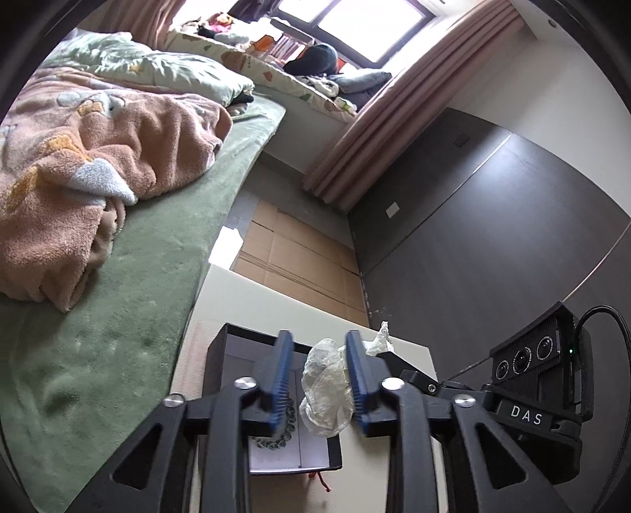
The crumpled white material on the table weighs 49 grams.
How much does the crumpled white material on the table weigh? It weighs 49 grams.
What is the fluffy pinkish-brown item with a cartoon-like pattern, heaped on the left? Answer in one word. Blanket
In the actual world, the dark panelled wall located at 493,236 is how far from the black box located at 216,367? In centimetres, please. Somewhere around 95.6 cm.
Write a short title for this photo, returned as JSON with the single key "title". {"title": "Gripper Over a Bedside Table"}
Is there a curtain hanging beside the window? Yes, a curtain hangs beside the window.
How much is the distance from the surface at 385,171 to the green bed located at 157,252? In centimetres, please. Somewhere around 167.3 cm.
Which of the green bed located at 157,252 or the black box located at 216,367 is the shorter distance from the camera? The black box.
How far into the scene is the surface at 303,160, counting from the camera? In centimetres, please. That's 156.5 cm.
